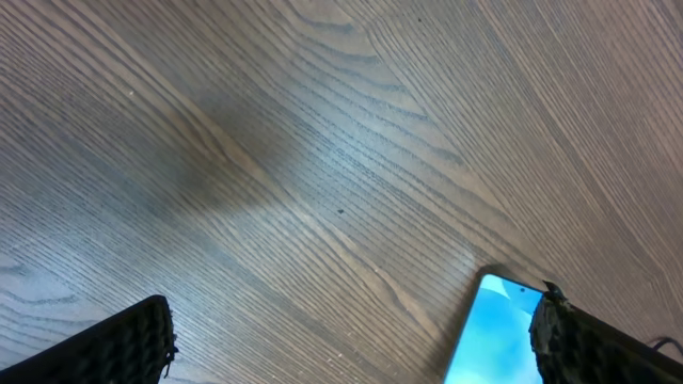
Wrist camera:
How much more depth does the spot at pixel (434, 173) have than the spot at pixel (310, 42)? Approximately 0.050 meters.
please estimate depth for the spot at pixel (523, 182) Approximately 0.330 meters.
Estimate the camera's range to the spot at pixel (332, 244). Approximately 0.293 meters.
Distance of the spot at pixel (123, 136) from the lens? Approximately 0.236 meters.
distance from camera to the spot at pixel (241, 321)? Approximately 0.289 meters.
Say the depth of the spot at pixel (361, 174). Approximately 0.286 meters.
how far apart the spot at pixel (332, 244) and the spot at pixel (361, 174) Approximately 0.064 meters.
